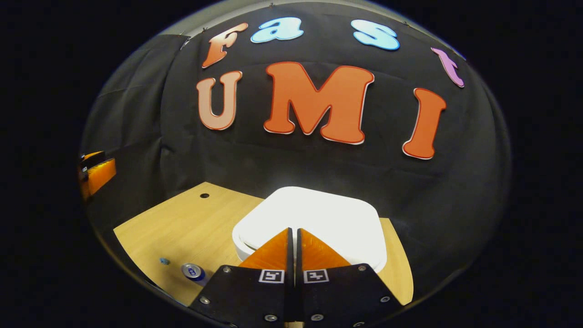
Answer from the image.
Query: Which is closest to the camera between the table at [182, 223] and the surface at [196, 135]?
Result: table at [182, 223]
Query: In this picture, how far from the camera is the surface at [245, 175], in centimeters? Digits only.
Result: 62.9
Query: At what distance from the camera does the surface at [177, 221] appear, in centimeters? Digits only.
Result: 40.3
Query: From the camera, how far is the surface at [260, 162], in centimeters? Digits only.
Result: 57.9
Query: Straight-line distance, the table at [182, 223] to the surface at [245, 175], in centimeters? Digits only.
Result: 37.4
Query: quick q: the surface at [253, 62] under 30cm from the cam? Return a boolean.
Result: False
